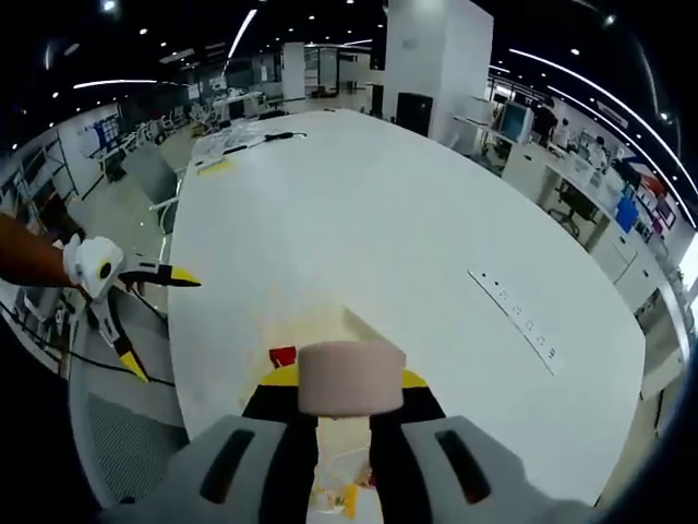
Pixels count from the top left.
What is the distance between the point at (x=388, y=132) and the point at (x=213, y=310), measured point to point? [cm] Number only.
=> 117.3
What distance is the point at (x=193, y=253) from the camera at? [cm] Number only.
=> 44.6
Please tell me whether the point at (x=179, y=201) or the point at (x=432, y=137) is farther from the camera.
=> point at (x=432, y=137)
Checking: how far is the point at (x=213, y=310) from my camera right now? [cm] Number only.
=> 35.5
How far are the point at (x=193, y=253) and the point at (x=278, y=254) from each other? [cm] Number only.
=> 21.5
